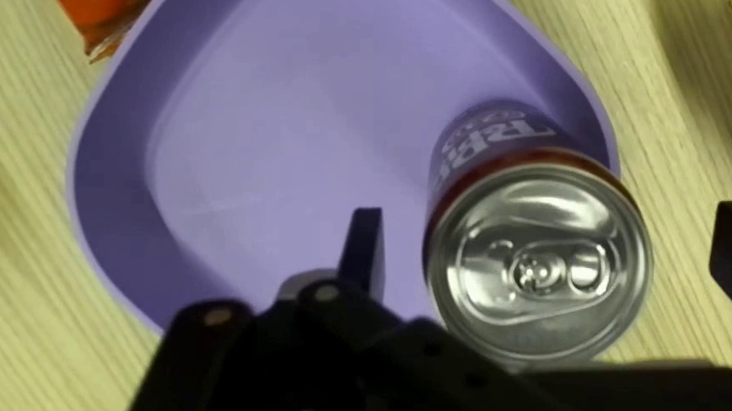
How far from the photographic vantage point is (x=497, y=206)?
14.9 centimetres

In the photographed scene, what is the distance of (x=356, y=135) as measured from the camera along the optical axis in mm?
251

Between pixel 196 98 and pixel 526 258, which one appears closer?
pixel 526 258

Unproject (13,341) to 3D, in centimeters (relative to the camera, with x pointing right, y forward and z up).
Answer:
(-16.0, 30.6, -6.2)

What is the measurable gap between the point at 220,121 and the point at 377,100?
65 millimetres

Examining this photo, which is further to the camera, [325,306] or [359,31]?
[359,31]

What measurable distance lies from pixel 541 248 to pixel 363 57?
124mm

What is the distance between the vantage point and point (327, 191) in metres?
0.260

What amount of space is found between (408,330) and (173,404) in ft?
0.116

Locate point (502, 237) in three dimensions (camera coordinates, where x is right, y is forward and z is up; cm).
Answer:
(3.3, 14.9, -0.8)

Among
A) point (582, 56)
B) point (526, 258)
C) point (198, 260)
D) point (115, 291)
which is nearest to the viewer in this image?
point (526, 258)

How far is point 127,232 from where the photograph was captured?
263 millimetres

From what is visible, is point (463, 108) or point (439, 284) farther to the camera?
point (463, 108)

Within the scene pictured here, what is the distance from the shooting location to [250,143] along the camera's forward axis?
0.259 meters

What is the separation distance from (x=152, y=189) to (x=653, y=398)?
8.91 inches

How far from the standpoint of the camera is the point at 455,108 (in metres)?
0.241

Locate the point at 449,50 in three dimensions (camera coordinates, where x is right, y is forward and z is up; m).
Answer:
(0.032, 0.235, 0.060)

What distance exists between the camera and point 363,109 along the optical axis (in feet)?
0.813

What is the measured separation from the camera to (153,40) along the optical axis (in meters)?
0.238

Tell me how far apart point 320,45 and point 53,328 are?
7.08 inches

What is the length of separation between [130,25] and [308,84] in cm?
6.9

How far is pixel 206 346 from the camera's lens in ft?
0.345

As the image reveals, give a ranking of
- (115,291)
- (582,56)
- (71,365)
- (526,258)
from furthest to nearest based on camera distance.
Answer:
1. (71,365)
2. (115,291)
3. (582,56)
4. (526,258)
